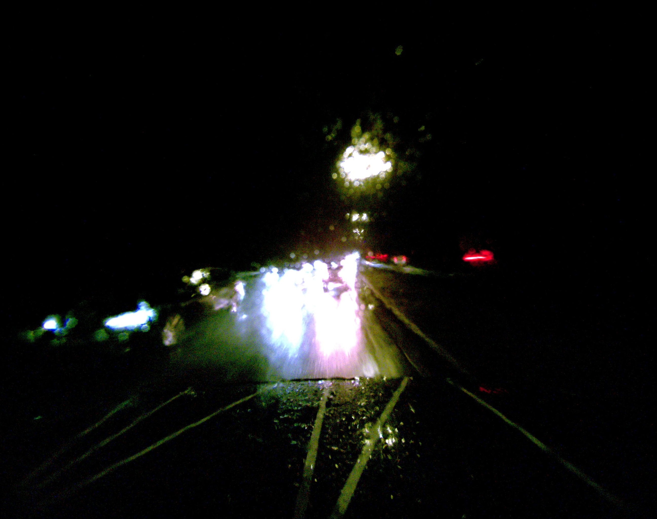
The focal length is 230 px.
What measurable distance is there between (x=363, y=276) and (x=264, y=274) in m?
17.3

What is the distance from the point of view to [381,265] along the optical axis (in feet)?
63.4

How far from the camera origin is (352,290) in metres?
11.7

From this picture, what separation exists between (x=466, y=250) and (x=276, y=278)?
23701 mm

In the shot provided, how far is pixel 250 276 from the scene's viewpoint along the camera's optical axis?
955 inches

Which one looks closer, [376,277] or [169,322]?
[169,322]

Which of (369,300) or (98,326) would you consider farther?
(369,300)

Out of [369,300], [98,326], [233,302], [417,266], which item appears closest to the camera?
[98,326]

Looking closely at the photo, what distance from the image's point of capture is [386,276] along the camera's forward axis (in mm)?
14972

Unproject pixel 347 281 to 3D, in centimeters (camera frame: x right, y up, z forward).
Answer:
(101, -111, 1323)

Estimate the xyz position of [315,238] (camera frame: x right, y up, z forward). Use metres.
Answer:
(-4.43, 7.59, 73.47)

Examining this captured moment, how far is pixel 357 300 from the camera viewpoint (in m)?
9.01

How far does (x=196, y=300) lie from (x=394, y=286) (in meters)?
8.32

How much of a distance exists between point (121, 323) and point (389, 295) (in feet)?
25.6

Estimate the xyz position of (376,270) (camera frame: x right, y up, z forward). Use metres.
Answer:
(4.09, -0.76, 20.30)

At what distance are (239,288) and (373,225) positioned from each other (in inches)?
665

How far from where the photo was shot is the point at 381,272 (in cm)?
1790

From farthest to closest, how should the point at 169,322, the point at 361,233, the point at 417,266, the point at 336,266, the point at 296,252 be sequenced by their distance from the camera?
the point at 296,252, the point at 361,233, the point at 336,266, the point at 417,266, the point at 169,322

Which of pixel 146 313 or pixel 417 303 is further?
pixel 417 303

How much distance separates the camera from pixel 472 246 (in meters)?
27.5

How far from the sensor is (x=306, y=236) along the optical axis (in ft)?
238

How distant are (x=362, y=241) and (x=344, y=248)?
39.6m

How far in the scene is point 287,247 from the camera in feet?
176
